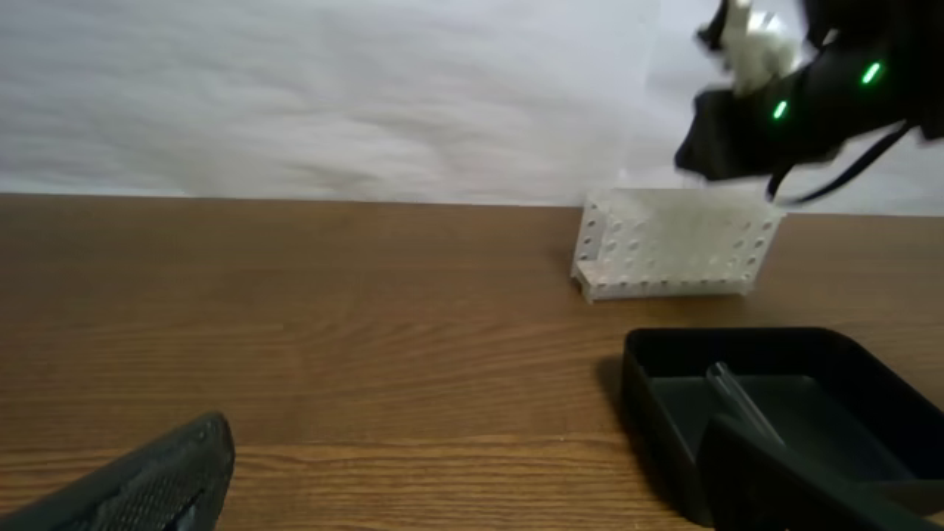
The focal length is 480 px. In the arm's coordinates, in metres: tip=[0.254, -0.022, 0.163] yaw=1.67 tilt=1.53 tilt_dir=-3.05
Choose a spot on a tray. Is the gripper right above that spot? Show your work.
Tray: pixel (649, 398)
Going straight down, the gripper lands: below the picture
Error right in the picture ~ 0.121 m
Error up in the picture ~ 0.168 m
Picture right, in the arm's axes = (cos(yaw), sin(yaw)) = (cos(1.67), sin(1.67)) = (-0.099, 0.995)
Picture up, in the arm's axes = (-sin(yaw), cos(yaw)) = (-0.995, -0.099)
Move = error right * picture right + error up * picture up = 0.121 * (-0.099, 0.995) + 0.168 * (-0.995, -0.099) = (-0.179, 0.104) m
Target = tip + move = (0.254, -0.022) + (-0.179, 0.104) = (0.075, 0.082) m
Distance to move = sqrt((-0.179)**2 + 0.104**2) = 0.207 m
Lined up (within 0.02 m)? 0.207 >= 0.02, so no
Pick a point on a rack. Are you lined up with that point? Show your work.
Rack: pixel (679, 244)
Going straight down, the gripper lands: below the picture
Error right in the picture ~ 0.189 m
Error up in the picture ~ 0.342 m
Picture right, in the arm's axes = (cos(yaw), sin(yaw)) = (cos(1.67), sin(1.67)) = (-0.099, 0.995)
Picture up, in the arm's axes = (-sin(yaw), cos(yaw)) = (-0.995, -0.099)
Move = error right * picture right + error up * picture up = 0.189 * (-0.099, 0.995) + 0.342 * (-0.995, -0.099) = (-0.359, 0.154) m
Target = tip + move = (0.254, -0.022) + (-0.359, 0.154) = (-0.105, 0.132) m
Distance to move = sqrt((-0.359)**2 + 0.154**2) = 0.391 m
Lined up (within 0.02 m)? 0.391 >= 0.02, so no
